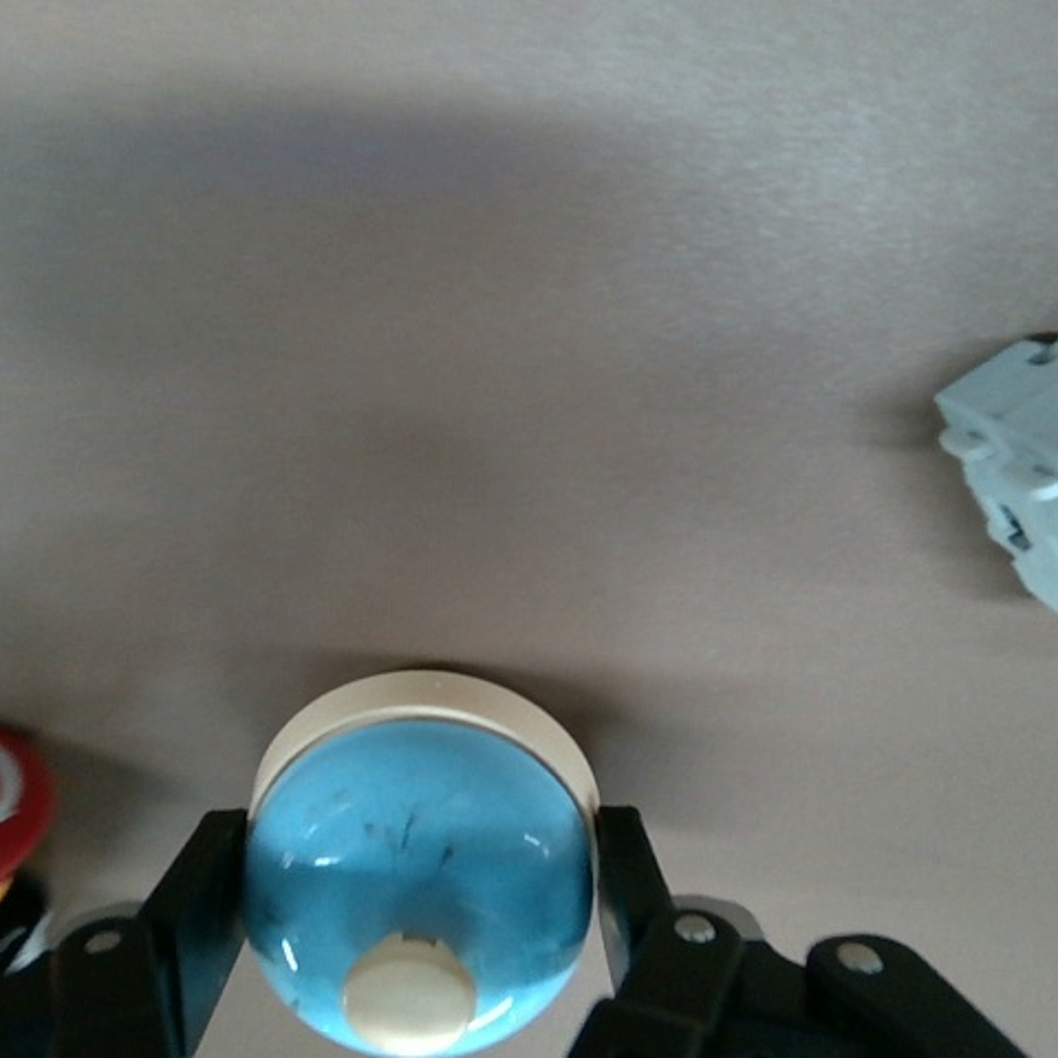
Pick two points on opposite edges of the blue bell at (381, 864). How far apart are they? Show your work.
Real size ≈ 5.6 cm
Endpoints: (245, 864), (596, 864)
Apparent size = 596 - 245 = 351 px
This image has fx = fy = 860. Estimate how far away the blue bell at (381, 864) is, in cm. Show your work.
Distance = focal length · real size / apparent size = 860 · 5.6 / 351 = 13.7 cm
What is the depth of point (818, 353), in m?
0.133
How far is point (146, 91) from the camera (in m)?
0.121
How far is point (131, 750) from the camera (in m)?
0.164
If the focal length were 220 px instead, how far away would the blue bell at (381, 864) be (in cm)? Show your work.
Distance = focal length · real size / apparent size = 220 · 5.6 / 351 = 3.5 cm
